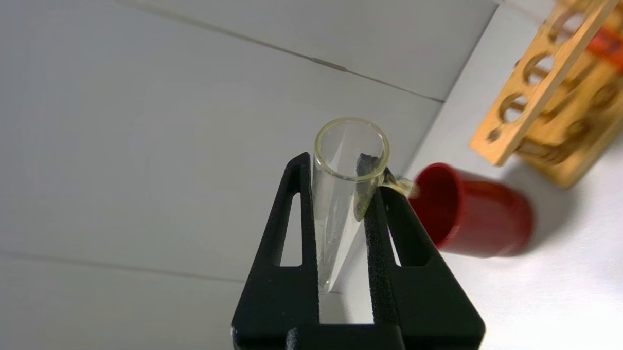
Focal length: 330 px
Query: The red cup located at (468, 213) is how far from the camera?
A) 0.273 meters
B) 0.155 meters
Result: A
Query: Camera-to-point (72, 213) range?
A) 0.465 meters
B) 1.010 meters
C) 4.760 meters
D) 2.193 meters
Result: A
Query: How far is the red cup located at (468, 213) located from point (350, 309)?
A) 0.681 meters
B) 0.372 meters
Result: B
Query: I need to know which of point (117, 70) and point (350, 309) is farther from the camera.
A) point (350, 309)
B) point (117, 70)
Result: A
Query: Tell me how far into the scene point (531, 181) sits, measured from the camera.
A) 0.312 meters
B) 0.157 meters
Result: A
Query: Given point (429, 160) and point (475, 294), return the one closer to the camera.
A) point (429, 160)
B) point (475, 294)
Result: B
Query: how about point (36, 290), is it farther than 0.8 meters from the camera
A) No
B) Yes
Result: A
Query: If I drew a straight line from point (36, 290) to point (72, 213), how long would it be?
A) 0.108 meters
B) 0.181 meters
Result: B
